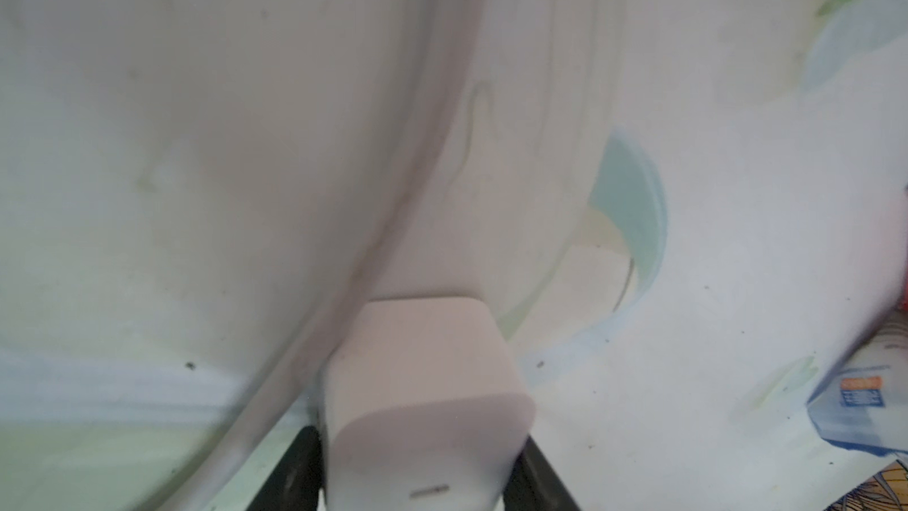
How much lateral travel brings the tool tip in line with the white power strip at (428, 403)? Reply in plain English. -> The lateral move that lines the hand up with the white power strip is 0.002m right.
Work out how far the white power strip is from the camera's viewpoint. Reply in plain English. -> In this image, the depth of the white power strip is roughly 0.067m.
